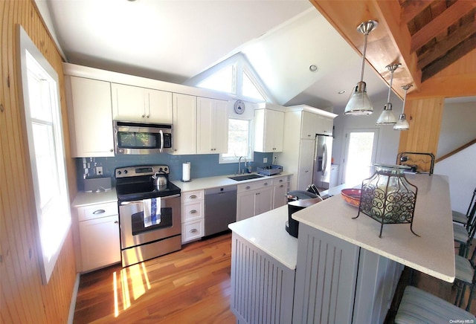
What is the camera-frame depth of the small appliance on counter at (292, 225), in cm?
138.7
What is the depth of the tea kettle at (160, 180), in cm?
262.3
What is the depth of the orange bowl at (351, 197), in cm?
127.8
